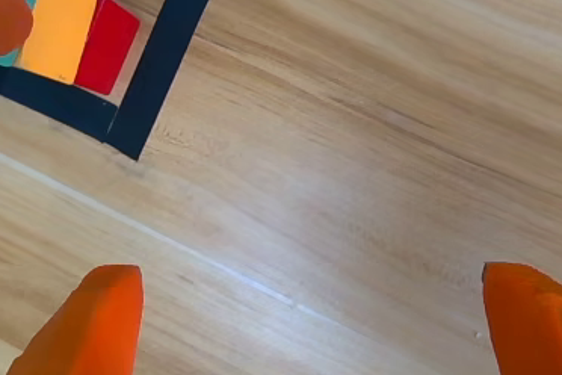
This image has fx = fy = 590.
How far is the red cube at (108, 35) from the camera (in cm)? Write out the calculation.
Actual span ≈ 4.4 cm
Endpoints: (103, 92), (112, 0)
Span in pixels = √((112 − 103)² + (92 − 0)²) = 92 px
Depth = focal length × actual span ÷ span in pixels = 590 × 4.4 ÷ 92 = 28.2 cm
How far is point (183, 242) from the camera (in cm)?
29.7
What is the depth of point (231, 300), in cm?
29.7
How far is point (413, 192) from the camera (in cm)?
27.9
